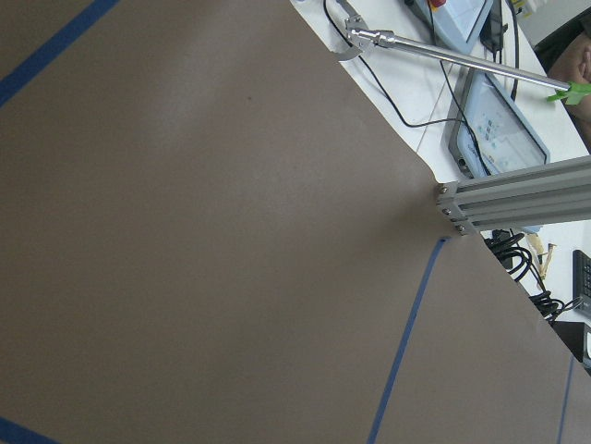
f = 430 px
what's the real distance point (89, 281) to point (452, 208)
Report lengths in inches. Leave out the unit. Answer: 15
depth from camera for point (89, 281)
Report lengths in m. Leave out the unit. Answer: 0.27
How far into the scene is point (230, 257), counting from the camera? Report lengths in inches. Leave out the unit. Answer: 13
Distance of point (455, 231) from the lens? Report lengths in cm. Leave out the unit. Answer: 53
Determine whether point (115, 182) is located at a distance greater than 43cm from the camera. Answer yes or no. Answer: no
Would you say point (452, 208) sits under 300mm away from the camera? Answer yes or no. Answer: no
